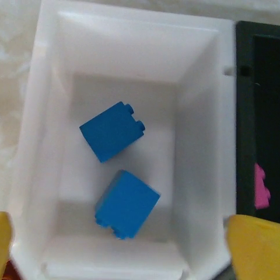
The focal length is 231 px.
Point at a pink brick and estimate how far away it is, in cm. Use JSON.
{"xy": [262, 186], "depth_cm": 17.2}
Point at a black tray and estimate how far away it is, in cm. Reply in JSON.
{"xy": [278, 105], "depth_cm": 21.8}
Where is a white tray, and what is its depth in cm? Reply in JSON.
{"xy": [30, 146], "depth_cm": 12.3}
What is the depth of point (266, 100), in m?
0.218
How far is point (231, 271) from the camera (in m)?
0.132
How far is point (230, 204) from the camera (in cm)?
12.5
